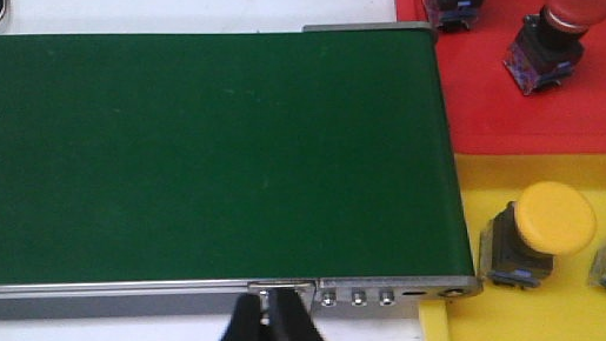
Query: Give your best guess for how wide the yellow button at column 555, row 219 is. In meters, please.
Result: 0.037 meters
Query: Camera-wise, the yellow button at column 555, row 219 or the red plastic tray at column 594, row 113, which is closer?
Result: The yellow button
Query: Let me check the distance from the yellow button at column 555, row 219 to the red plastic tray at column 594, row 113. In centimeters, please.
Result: 15.0 centimeters
